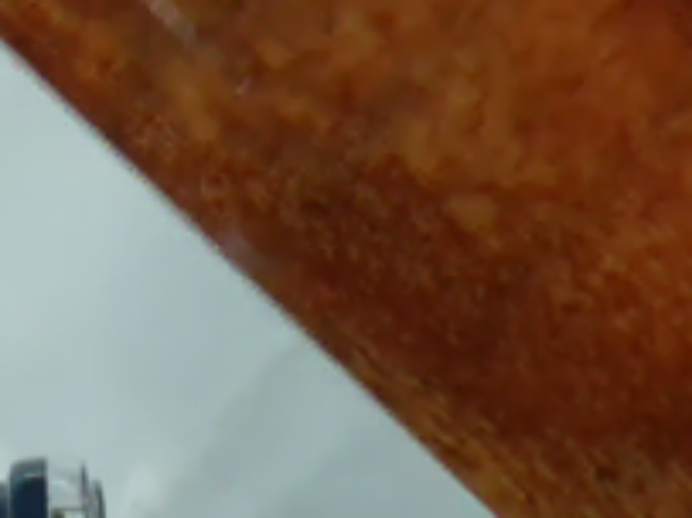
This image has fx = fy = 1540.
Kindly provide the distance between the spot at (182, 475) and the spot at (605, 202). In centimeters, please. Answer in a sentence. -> A straight line from the spot at (182, 475) to the spot at (605, 202) would be 9.8 cm long.
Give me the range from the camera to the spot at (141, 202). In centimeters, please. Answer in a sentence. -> The range from the camera to the spot at (141, 202) is 30.2 cm.
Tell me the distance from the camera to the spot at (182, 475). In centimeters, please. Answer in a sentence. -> The distance from the camera to the spot at (182, 475) is 30.7 cm.
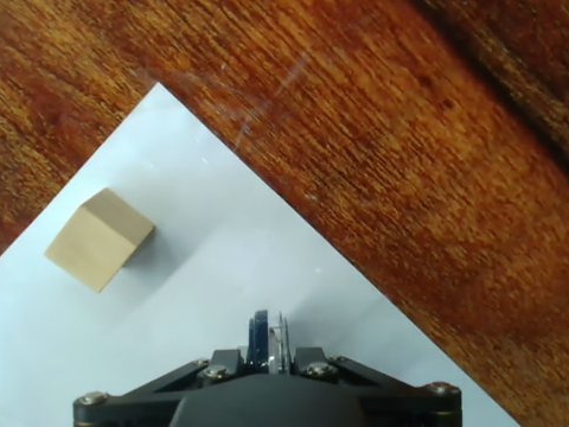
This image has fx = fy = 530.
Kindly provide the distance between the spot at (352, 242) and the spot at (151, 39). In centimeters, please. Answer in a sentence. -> A straight line from the spot at (352, 242) to the spot at (151, 39) would be 13.1 cm long.
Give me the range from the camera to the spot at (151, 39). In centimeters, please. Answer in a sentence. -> The range from the camera to the spot at (151, 39) is 23.6 cm.
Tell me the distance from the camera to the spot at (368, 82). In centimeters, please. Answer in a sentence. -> The distance from the camera to the spot at (368, 82) is 23.8 cm.
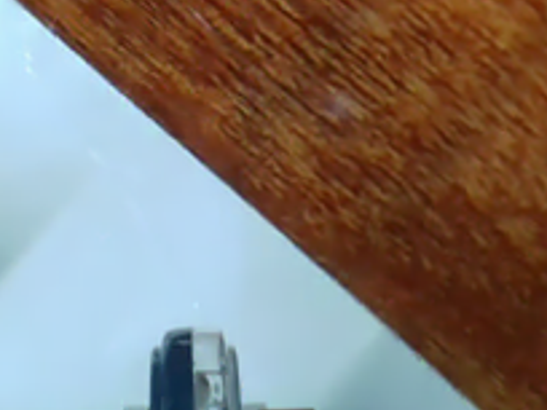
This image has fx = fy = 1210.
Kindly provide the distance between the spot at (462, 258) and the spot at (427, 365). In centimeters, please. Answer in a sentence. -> A straight line from the spot at (462, 258) to the spot at (427, 365) would be 2.8 cm long.
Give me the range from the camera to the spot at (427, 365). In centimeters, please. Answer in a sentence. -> The range from the camera to the spot at (427, 365) is 31.0 cm.
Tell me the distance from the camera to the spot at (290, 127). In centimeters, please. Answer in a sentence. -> The distance from the camera to the spot at (290, 127) is 30.3 cm.
